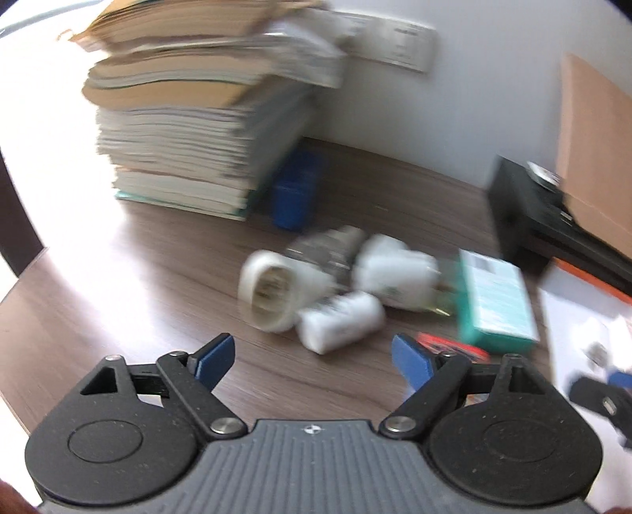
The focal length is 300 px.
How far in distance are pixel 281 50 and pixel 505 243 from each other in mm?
337

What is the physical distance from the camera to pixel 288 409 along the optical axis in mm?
194

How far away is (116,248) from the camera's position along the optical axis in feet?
0.922

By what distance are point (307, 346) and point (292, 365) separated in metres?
0.021

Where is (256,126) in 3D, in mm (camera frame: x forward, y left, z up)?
(260, 57, 141)

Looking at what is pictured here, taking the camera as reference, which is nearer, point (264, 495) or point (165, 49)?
point (264, 495)

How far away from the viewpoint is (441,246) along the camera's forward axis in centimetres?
33.0

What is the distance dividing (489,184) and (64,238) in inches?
25.70

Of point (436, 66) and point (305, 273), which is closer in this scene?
point (305, 273)

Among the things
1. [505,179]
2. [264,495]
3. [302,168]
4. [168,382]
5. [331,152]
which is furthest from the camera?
[331,152]

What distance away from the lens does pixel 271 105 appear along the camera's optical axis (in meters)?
0.275

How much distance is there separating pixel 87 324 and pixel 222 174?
0.659 ft

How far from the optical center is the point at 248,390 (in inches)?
7.89

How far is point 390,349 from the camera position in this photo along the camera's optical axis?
9.23 inches

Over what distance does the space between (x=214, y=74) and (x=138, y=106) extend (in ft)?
0.303

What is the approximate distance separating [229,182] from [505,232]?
0.348m

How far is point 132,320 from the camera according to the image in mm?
226

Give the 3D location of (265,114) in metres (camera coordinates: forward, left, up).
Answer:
(0.269, 0.051, 0.159)

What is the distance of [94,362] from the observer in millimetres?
193

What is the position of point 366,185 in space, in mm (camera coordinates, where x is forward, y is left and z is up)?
(406, -74, 122)

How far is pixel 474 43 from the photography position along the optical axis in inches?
11.98

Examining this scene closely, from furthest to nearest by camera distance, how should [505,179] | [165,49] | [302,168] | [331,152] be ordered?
[331,152] → [505,179] → [302,168] → [165,49]

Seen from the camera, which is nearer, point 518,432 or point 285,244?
point 518,432
